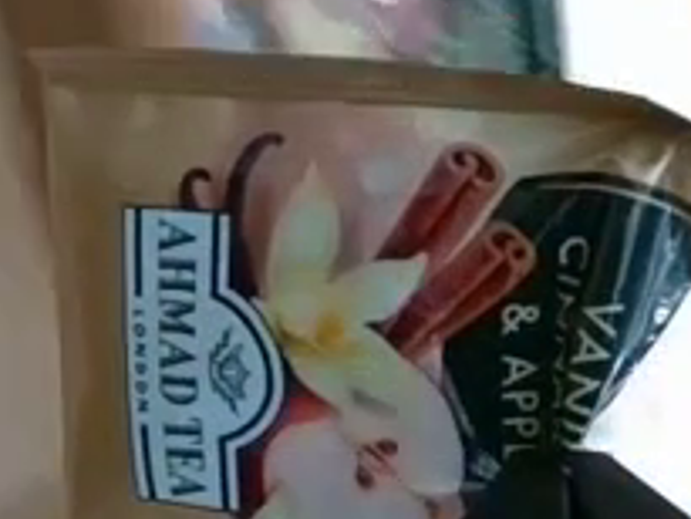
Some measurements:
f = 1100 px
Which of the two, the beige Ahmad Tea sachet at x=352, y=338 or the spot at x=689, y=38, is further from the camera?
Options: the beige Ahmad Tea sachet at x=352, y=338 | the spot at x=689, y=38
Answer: the spot at x=689, y=38
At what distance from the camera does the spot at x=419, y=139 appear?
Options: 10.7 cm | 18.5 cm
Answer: 10.7 cm
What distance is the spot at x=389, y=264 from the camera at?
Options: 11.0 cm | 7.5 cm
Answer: 11.0 cm
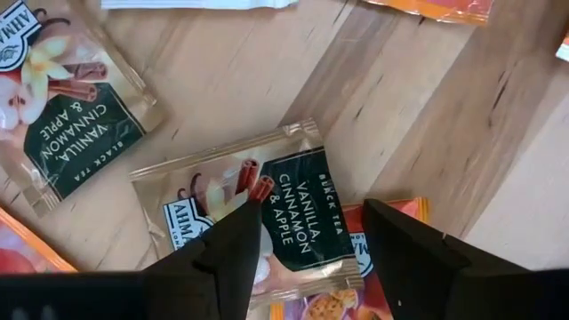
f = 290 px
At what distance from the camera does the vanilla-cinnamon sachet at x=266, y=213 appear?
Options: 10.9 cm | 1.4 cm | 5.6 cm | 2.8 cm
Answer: 10.9 cm
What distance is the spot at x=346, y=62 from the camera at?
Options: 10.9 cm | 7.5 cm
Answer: 10.9 cm
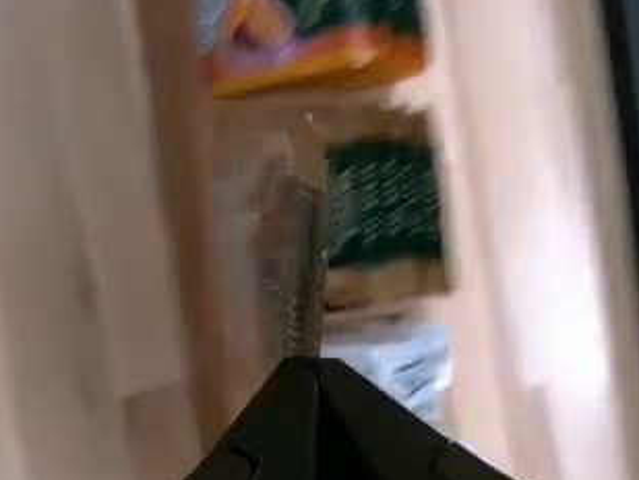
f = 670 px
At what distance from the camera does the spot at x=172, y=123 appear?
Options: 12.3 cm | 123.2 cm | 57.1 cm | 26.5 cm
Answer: 26.5 cm
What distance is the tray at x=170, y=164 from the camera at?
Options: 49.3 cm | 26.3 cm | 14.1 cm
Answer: 26.3 cm
